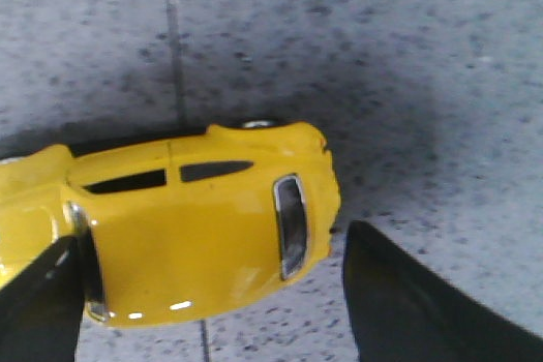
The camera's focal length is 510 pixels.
In this camera frame, is the yellow beetle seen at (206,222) above or below where the gripper is pointing, i.e. should it move up or down?
[A] down
[B] up
=> B
Estimate the distance from the camera to the yellow beetle.
[A] 11.2 cm
[B] 6.3 cm
=> A
